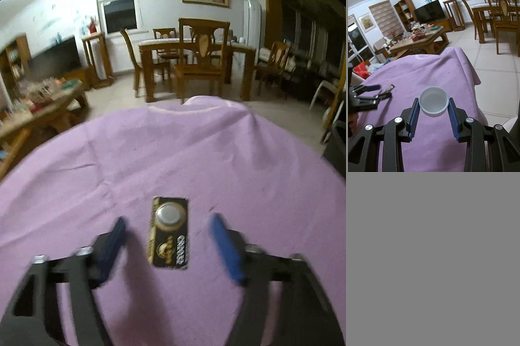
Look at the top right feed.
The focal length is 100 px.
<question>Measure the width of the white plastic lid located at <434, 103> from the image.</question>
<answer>Something like 4 centimeters.</answer>
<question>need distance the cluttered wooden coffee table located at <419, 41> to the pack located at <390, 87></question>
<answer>My estimate is 174 centimeters.</answer>
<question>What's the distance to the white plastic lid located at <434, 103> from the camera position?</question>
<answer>12 centimeters from the camera.</answer>
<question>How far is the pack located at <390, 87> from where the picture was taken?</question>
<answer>Estimated at 29 centimeters.</answer>
